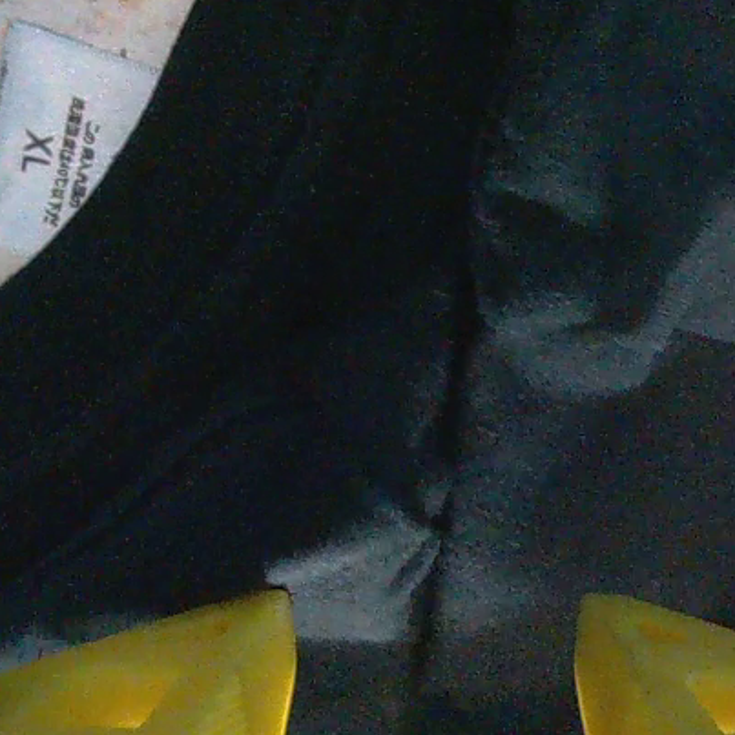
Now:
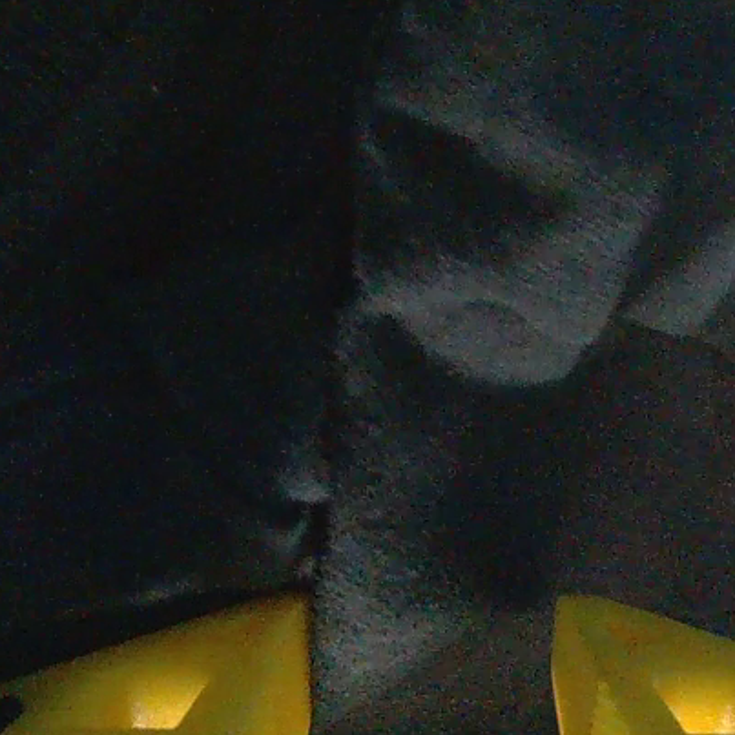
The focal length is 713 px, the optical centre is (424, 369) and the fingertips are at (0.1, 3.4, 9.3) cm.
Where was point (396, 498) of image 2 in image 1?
[505, 486]
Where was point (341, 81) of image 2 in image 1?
[459, 178]
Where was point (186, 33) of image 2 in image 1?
[327, 152]
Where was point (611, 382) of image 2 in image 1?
[680, 385]
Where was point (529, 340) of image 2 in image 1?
[610, 353]
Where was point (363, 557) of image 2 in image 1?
[478, 532]
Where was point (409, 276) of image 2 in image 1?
[521, 308]
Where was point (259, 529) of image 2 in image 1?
[399, 512]
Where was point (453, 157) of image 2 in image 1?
[547, 220]
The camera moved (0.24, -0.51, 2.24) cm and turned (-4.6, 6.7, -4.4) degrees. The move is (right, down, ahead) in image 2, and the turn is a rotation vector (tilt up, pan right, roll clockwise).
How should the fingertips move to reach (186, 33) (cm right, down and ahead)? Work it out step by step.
In image 1: (327, 152)
Lens distortion: small
With the camera's turn undone = (327, 152) rotated by (4.6, -6.7, 4.4) degrees = (256, 72)
Parallax in x = 256 - 186 = 70 px
Pixels from centre = 256 - 424 = -168 px
Depth = (focal length × move right - pixels from centre × move ahead) / parallax = (713 × 0.24 - (-168) × 2.24) / 70 = (171.12 - (-376.32)) / 70 = 547.44 / 70 = 7.8 cm
Right of the camera = (x - centre x) × depth / focal length = (186 - 424) × 7.8 / 713 = -2.6 cm
Down from the camera = (y - centre y) × depth / focal length = (33 - 369) × 7.8 / 713 = -3.7 cm
From the fingertips = (right, down, depth) - fingertips = (-2.6, -3.7, 7.8) - (0.1, 3.4, 9.3) = (-2.7, -7.1, -1.5) cm
Is that point where the fingertips would close? no
